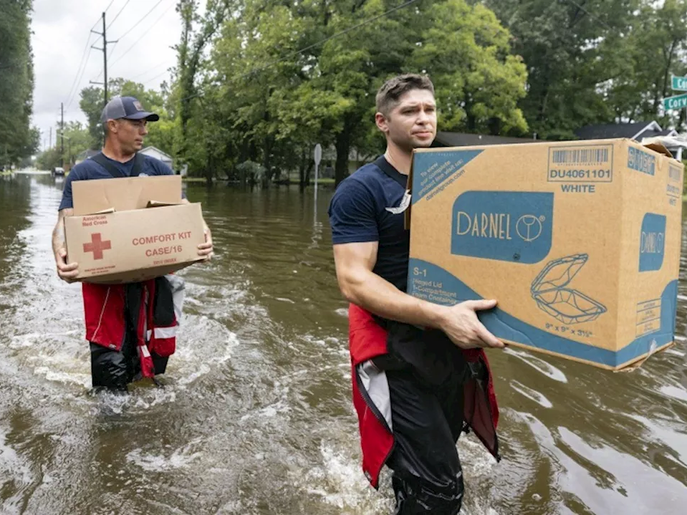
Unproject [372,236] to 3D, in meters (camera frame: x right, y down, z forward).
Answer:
(0.10, -0.07, 2.09)

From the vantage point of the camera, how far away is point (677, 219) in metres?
1.91

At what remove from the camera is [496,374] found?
15.1 feet

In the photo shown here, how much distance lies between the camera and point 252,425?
12.0ft

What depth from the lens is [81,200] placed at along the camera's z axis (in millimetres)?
3172

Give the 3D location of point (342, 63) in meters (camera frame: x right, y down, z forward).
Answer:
(-0.05, -9.55, 29.15)

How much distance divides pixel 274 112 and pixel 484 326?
105 feet

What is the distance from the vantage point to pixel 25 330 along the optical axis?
5592mm

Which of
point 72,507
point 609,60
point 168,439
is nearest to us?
point 72,507

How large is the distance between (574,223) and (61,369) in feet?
13.8

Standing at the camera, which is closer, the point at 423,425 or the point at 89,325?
the point at 423,425

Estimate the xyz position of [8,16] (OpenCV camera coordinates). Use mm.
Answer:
(-19567, -14124, 35989)

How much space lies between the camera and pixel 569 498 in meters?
2.83

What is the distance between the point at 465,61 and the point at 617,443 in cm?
2944

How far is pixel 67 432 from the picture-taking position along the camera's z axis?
351 cm

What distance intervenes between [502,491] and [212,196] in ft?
93.3

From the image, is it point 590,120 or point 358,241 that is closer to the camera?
point 358,241

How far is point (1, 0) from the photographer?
3589cm

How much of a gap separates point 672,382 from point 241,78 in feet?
110

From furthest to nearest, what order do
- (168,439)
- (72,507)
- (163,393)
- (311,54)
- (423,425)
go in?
1. (311,54)
2. (163,393)
3. (168,439)
4. (72,507)
5. (423,425)

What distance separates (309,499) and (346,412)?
41.2 inches

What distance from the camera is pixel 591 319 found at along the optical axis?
157cm

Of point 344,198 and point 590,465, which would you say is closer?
point 344,198
